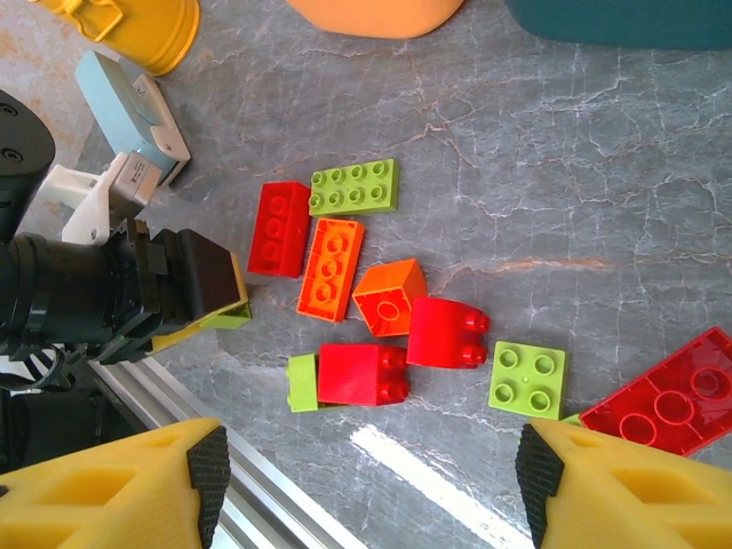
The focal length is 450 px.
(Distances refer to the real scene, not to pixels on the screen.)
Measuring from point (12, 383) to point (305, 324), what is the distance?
258 millimetres

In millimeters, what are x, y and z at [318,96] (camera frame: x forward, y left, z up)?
(338, 40, 132)

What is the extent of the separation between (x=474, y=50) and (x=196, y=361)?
0.30 meters

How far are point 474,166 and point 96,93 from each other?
1.155 feet

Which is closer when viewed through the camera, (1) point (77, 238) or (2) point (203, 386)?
(1) point (77, 238)

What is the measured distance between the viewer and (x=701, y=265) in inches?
7.64

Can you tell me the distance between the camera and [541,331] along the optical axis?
22.3cm

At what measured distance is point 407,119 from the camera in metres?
0.29

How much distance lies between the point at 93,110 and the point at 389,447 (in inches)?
15.20

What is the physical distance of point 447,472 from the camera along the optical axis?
0.23 metres

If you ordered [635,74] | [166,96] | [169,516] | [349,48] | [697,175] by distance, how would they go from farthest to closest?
1. [166,96]
2. [349,48]
3. [635,74]
4. [697,175]
5. [169,516]

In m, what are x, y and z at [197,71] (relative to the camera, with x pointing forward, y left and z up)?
(0.430, 0.168, 0.193)

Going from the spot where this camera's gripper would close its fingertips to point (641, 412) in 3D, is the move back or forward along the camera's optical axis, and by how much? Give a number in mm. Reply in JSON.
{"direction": "forward", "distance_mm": 85}

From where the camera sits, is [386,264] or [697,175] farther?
[386,264]

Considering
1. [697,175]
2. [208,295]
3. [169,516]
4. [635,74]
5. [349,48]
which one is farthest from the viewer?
[349,48]

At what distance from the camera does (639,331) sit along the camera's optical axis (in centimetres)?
20.1

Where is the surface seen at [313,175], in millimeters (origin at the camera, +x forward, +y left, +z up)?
(308, 39, 65)

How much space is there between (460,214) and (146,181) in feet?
0.69

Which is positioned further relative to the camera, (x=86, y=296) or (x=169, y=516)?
(x=86, y=296)

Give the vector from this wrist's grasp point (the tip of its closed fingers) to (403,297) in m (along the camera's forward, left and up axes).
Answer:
(0.145, -0.017, 0.021)

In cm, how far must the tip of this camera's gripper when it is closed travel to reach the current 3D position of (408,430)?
16.7

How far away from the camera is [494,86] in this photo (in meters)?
0.26

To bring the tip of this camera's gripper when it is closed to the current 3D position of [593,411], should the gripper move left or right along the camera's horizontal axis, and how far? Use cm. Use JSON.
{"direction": "right", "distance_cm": 9.2}

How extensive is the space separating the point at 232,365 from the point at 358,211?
149mm

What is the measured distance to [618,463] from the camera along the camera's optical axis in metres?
0.07

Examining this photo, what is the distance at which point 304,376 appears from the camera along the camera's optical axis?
0.26 meters

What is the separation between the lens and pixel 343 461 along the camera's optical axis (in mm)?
267
